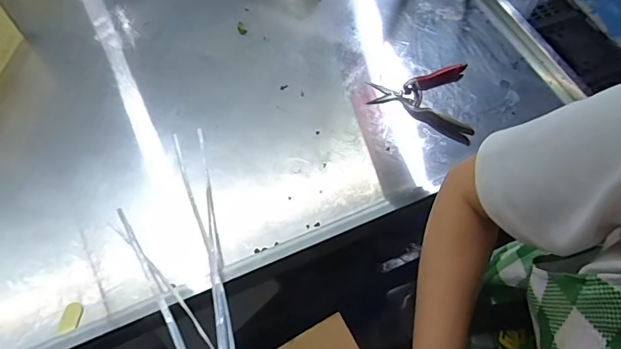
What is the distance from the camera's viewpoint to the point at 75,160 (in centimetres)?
59.5

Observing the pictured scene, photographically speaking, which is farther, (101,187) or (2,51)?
(2,51)

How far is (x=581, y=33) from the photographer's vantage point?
1.070 meters

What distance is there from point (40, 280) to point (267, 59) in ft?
1.501

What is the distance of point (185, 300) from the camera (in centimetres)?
47.4

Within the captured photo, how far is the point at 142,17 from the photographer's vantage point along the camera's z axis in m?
0.715

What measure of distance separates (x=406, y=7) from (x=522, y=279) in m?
0.528

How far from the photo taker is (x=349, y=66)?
68.5 cm

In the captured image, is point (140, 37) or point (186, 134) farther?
point (140, 37)

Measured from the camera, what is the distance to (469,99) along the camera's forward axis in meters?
0.664

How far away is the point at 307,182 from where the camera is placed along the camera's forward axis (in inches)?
22.76

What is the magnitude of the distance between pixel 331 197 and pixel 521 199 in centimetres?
31.1

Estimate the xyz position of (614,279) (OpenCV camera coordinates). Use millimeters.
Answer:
(161, 55, 215)

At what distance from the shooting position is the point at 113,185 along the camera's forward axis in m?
0.567

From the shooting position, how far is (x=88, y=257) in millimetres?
518

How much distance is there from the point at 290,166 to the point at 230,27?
30.0cm

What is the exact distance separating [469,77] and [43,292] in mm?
695

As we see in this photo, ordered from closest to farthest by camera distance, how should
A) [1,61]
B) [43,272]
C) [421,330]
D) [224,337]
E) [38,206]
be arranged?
[421,330] < [224,337] < [43,272] < [38,206] < [1,61]

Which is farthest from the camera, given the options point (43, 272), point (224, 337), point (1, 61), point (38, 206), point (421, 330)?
point (1, 61)

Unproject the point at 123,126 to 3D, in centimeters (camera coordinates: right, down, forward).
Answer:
(-28.3, -7.2, 61.6)

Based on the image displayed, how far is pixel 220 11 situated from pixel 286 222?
1.380 ft

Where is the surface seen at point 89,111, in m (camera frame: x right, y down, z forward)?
(-0.348, -0.098, 0.640)

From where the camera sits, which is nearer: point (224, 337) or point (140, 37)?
point (224, 337)
